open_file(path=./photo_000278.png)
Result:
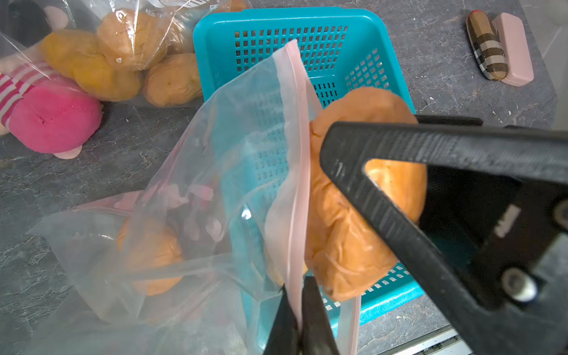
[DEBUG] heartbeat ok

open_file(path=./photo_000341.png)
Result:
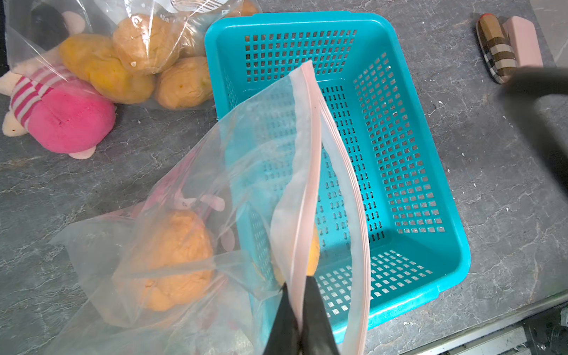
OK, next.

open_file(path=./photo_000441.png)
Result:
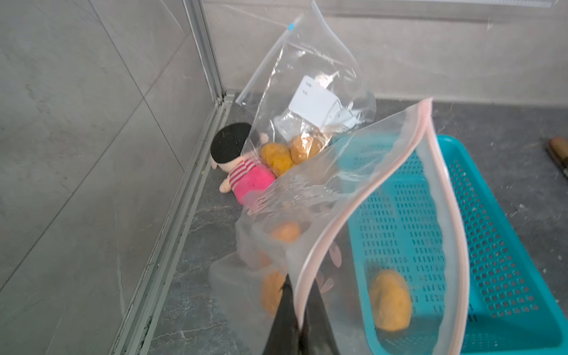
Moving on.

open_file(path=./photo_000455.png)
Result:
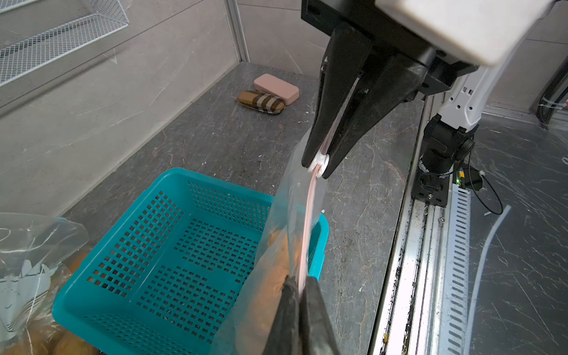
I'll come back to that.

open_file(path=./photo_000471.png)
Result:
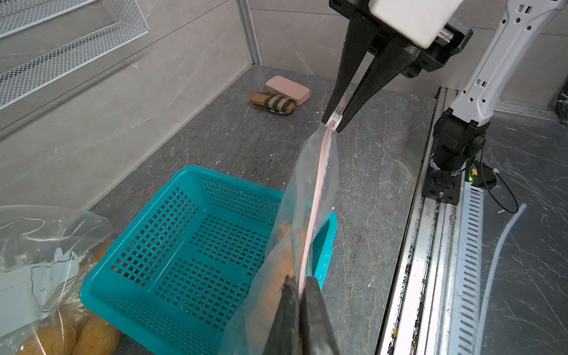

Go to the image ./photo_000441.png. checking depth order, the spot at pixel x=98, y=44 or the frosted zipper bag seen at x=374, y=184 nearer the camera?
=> The frosted zipper bag seen at x=374, y=184.
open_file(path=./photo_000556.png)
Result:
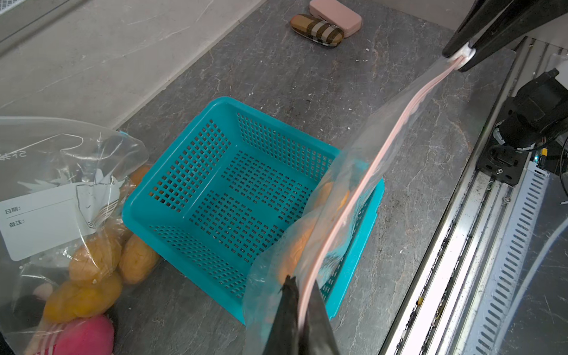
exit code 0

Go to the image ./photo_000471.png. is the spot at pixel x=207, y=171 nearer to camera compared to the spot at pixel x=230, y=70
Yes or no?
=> Yes.
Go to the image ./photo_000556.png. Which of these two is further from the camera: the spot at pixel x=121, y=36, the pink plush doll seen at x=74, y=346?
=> The spot at pixel x=121, y=36.
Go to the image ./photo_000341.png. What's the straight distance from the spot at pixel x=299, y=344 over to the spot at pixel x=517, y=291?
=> About 53.1 centimetres.
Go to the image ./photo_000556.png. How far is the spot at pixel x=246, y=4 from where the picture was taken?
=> About 72.2 centimetres.
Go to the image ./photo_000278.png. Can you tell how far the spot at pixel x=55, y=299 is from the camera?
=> About 29.8 centimetres.
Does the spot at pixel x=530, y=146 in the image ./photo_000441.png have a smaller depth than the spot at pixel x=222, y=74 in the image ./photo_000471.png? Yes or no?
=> Yes.
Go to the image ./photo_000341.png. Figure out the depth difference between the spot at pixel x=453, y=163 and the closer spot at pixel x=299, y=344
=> About 34.7 centimetres.
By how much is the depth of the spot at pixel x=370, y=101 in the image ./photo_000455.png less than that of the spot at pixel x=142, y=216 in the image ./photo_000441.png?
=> 36.6 centimetres.
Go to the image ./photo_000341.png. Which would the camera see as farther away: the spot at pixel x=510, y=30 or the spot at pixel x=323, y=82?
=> The spot at pixel x=510, y=30.
